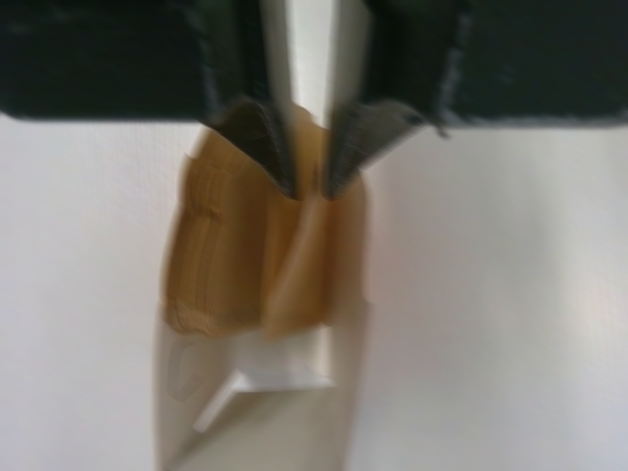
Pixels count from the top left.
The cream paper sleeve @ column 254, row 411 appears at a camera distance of 17.3 cm.
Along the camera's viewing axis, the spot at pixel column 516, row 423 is 21.6 cm out.
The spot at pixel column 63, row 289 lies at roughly 24.4 cm from the camera.
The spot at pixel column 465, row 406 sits 21.9 cm from the camera.
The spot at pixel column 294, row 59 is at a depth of 24.4 cm.
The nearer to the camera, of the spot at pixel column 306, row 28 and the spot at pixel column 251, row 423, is the spot at pixel column 251, row 423.
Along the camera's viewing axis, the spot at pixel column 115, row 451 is 23.2 cm out.
